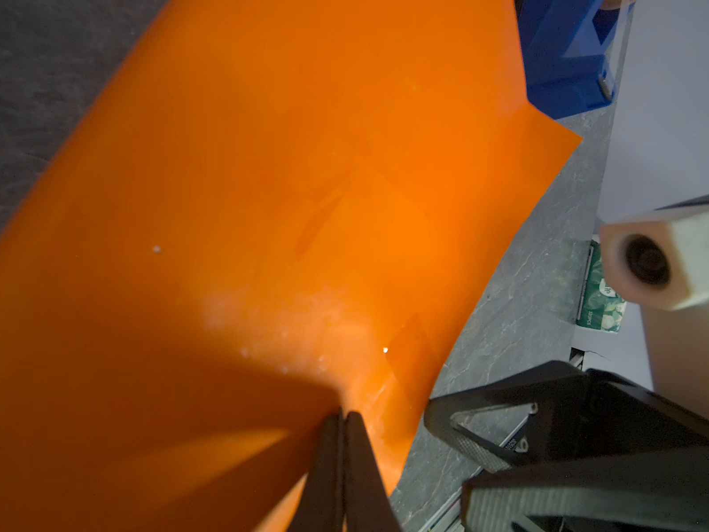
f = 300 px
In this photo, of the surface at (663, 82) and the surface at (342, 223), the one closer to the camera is the surface at (342, 223).
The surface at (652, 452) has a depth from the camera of 101 mm.
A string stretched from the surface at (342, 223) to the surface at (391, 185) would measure 18 mm.
